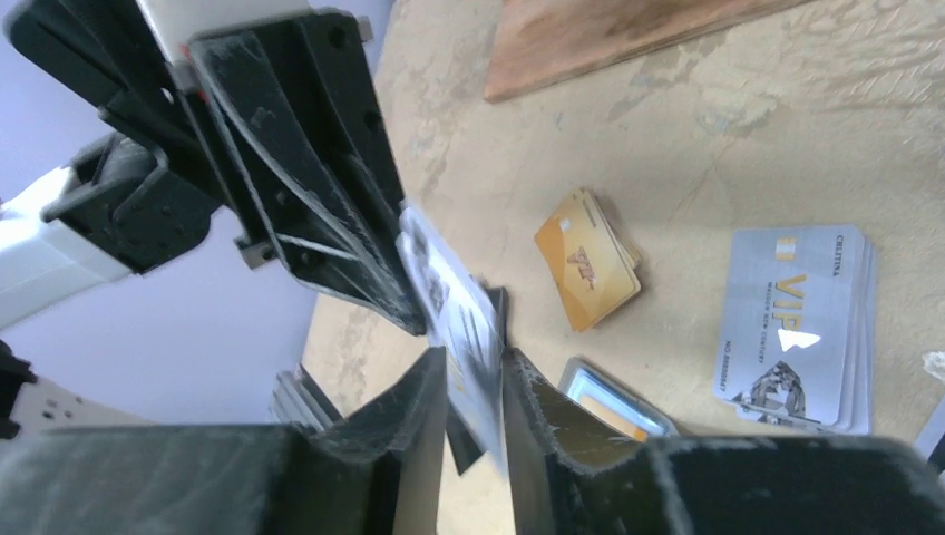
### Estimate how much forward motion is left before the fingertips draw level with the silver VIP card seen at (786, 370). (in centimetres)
3.4 cm.

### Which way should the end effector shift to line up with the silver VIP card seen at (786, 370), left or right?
Right.

